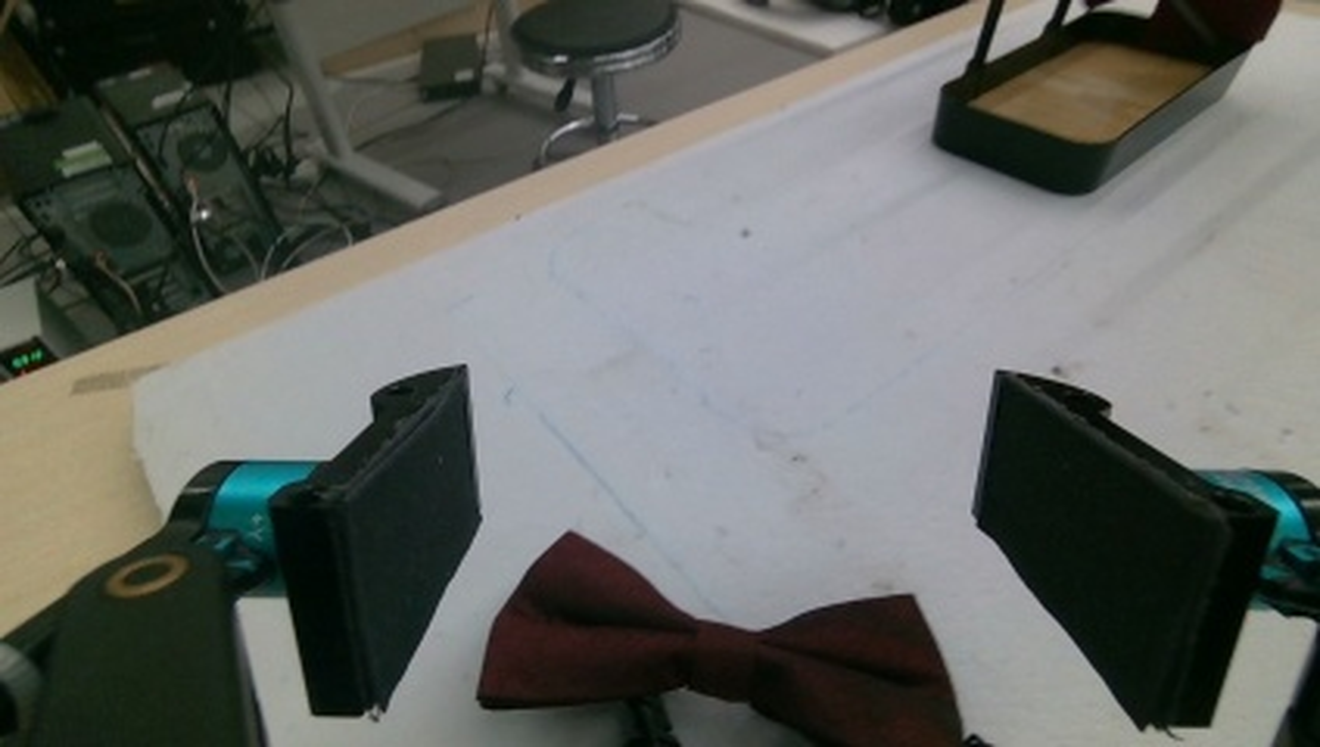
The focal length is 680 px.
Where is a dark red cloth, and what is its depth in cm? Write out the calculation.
Position in the image: (842, 673)
Edges: (495, 617), (941, 663)
Size in pixels = sqrt((941 - 495)^2 + (663 - 617)^2) = 448 px
Real size ≈ 12.1 cm
Distance = focal length * real size / size in pixels = 680 * 12.1 / 448 = 18.4 cm
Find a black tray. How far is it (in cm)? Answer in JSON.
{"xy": [1066, 163], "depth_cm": 34.4}
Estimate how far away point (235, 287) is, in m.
1.315
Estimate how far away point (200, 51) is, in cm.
206.8
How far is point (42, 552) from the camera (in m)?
0.244
